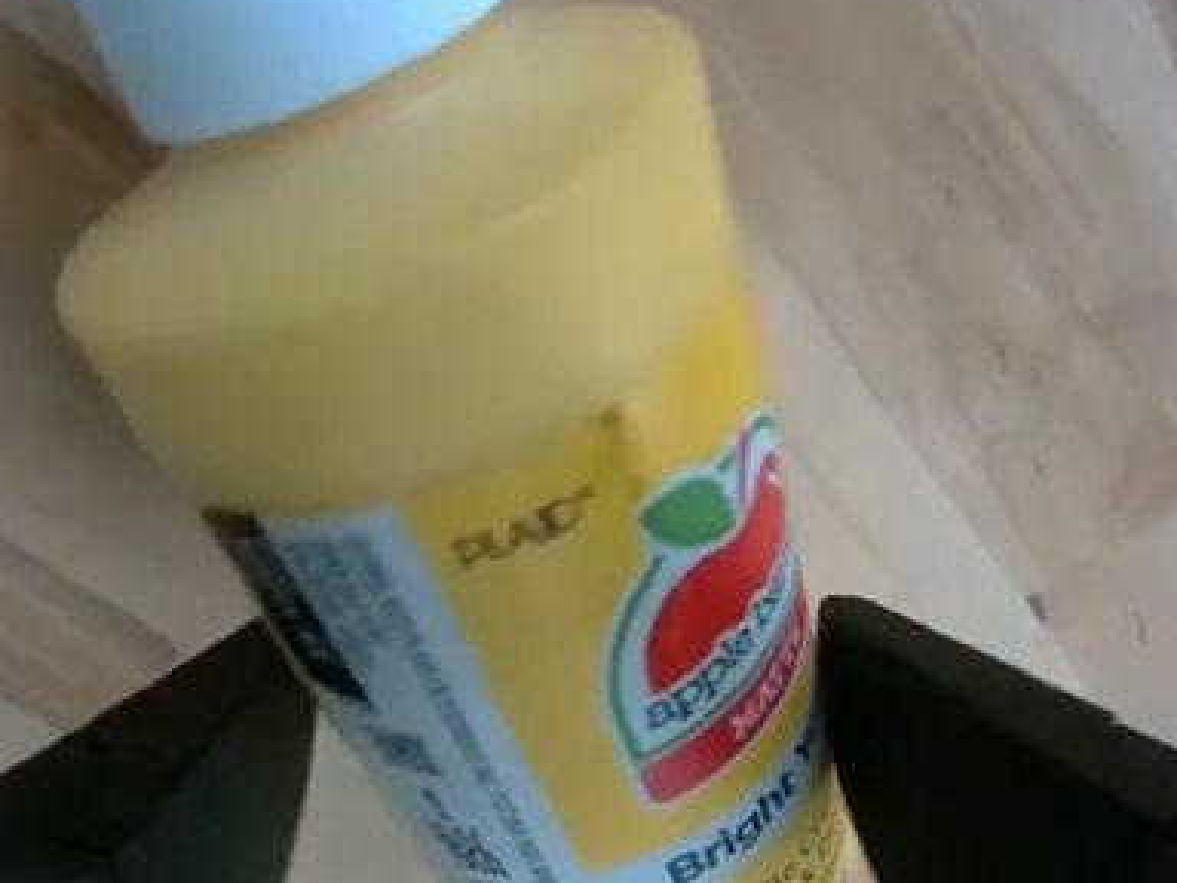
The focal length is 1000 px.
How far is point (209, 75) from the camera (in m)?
0.064
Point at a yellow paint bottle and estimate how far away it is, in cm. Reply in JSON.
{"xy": [409, 308], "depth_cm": 5.9}
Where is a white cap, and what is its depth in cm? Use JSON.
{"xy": [259, 7], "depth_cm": 6.1}
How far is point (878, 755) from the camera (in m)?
0.090
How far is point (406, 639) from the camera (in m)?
0.073
